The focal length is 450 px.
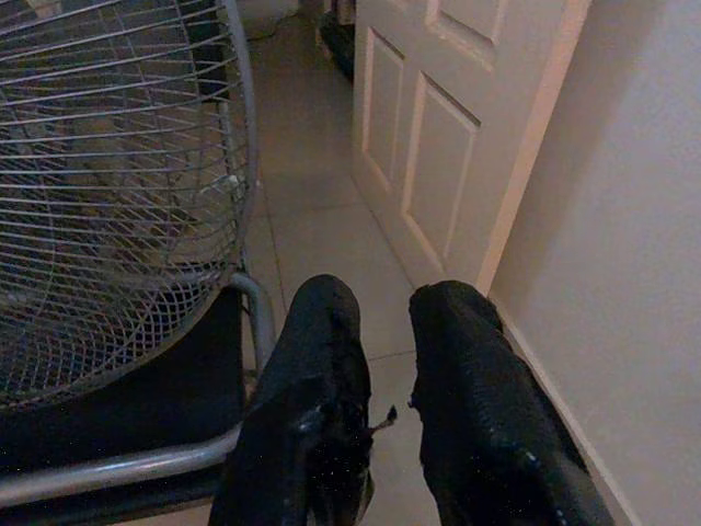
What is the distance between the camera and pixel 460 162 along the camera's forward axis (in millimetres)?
787

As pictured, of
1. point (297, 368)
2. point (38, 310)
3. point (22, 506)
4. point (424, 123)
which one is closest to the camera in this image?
point (297, 368)

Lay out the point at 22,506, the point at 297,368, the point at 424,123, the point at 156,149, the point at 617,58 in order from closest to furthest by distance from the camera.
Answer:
the point at 297,368 < the point at 156,149 < the point at 22,506 < the point at 617,58 < the point at 424,123

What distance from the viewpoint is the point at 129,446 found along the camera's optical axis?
0.389m

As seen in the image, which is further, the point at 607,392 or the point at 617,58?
the point at 607,392

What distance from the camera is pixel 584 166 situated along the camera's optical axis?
64.9 centimetres

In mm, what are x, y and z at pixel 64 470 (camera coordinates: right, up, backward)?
(-227, -168, -350)

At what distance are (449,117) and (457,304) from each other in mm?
776

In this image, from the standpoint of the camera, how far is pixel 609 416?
0.686 meters

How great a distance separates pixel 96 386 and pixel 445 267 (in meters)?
0.699

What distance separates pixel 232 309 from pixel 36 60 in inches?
13.62

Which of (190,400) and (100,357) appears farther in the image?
(190,400)

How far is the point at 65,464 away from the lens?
0.370 m

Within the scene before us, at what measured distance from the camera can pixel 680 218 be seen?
0.529 metres

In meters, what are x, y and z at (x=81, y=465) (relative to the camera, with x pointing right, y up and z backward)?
(-0.216, -0.166, -0.355)

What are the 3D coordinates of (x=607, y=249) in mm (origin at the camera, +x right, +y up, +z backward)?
(371, 13, -639)

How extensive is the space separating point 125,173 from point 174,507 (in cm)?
29.8

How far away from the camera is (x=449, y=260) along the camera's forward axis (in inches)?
35.07

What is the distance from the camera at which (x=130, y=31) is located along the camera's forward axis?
7.95 inches

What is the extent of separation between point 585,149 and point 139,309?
62.0 cm

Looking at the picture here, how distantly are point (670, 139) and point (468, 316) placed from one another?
59.1cm

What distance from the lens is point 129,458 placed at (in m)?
0.359

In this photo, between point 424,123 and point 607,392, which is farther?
point 424,123
